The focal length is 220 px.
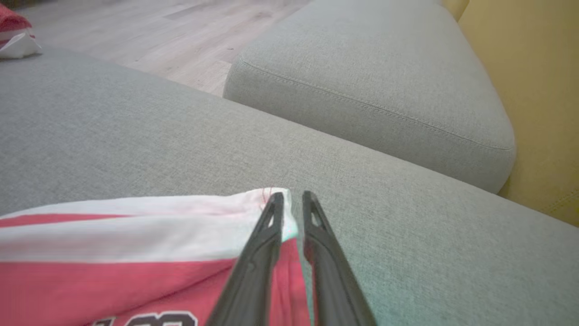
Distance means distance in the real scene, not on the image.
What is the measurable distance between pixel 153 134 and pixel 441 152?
1.356ft

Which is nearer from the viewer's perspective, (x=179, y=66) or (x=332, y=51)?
(x=332, y=51)

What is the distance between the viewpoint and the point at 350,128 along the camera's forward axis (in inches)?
15.49

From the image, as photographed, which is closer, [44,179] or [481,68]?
[44,179]

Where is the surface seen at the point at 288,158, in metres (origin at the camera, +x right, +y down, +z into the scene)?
(-0.001, -0.021, 0.202)

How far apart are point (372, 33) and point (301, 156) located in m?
0.48

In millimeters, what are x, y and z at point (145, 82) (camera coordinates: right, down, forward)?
(-172, -118, 263)

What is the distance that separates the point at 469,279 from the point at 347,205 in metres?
0.09

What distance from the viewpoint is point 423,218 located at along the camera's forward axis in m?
0.17

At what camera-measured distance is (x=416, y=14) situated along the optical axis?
0.73 meters

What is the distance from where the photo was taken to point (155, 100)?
0.780ft

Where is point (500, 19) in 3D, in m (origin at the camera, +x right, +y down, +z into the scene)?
(0.654, -0.502, 0.645)

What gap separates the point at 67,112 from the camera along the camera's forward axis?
0.21 m

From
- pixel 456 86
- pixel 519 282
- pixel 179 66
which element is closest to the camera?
pixel 519 282

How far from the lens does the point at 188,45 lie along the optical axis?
1.19m

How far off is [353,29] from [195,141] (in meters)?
0.51

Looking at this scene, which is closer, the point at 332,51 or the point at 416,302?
the point at 416,302

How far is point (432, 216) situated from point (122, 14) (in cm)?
206.6

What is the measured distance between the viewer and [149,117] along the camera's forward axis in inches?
8.54

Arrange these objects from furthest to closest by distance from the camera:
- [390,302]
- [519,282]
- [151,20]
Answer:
[151,20] > [519,282] > [390,302]

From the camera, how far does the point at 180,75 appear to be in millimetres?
993

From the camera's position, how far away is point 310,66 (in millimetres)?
402

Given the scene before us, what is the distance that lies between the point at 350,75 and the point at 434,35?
39.5 centimetres
